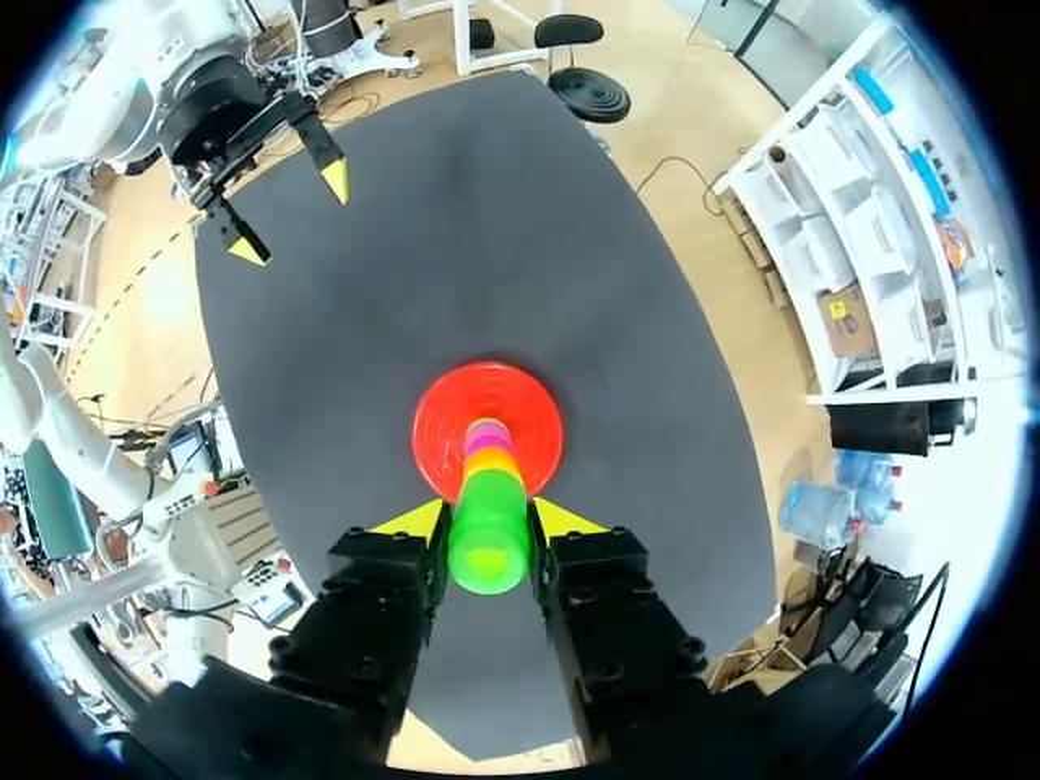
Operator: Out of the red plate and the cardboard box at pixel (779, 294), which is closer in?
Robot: the red plate
